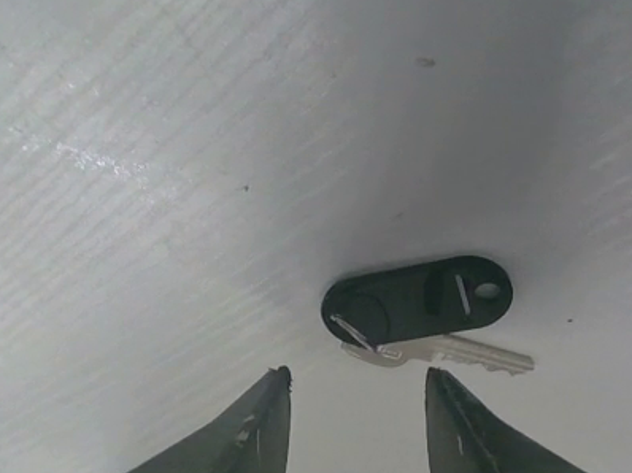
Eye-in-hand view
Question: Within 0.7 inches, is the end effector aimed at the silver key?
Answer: no

